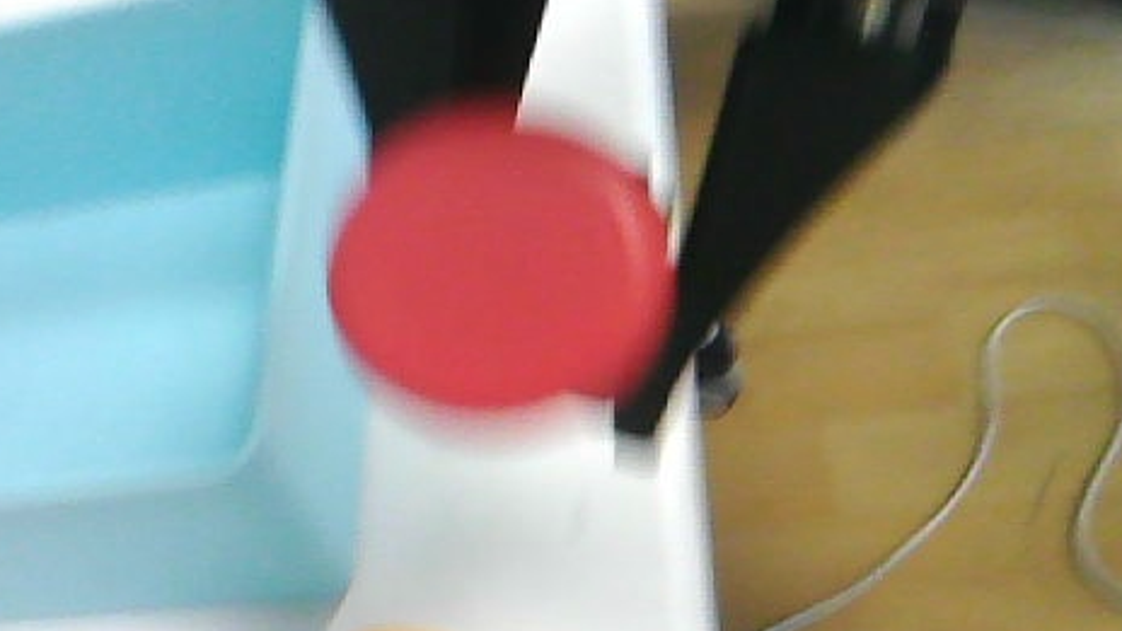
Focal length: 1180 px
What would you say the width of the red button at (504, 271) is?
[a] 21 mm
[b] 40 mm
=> b
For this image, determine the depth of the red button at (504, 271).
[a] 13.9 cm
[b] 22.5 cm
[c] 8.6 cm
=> a
